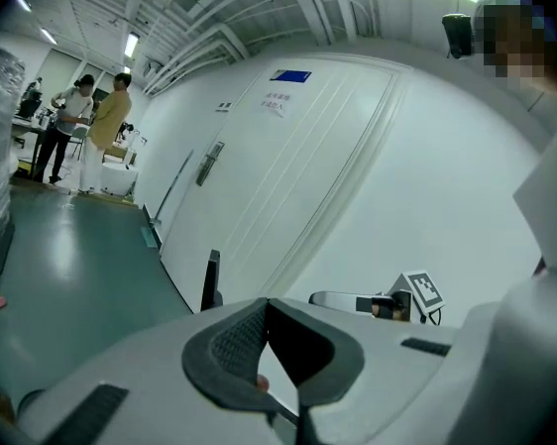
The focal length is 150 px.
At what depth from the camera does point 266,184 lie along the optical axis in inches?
30.02

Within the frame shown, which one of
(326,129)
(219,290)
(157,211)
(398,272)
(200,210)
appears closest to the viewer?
(398,272)

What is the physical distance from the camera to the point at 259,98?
871 mm

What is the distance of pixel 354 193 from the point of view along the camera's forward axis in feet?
1.938

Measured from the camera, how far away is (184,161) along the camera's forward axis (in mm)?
1206

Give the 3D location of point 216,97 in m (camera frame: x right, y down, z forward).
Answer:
(-0.608, -1.289, 1.206)

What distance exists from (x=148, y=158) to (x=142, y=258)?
6.255ft

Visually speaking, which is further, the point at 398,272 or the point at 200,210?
the point at 200,210

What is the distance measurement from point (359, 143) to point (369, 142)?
4.5cm

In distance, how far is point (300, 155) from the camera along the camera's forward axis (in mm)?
709

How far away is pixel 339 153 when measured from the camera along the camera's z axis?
2.084ft

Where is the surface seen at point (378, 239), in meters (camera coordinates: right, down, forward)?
(0.391, 0.063, 0.531)

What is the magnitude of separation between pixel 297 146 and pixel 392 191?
0.487 metres

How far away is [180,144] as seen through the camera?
133.0 centimetres

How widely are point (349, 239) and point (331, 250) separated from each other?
0.084m

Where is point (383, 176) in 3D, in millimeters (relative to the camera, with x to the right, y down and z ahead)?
(436, -191, 549)

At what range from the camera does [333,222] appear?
2.000 ft

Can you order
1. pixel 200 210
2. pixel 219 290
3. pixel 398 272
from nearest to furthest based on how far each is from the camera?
1. pixel 398 272
2. pixel 219 290
3. pixel 200 210

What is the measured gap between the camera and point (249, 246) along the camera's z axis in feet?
2.480

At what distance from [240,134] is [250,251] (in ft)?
2.455

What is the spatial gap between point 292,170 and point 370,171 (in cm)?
35.0

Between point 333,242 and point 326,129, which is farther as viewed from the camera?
point 326,129
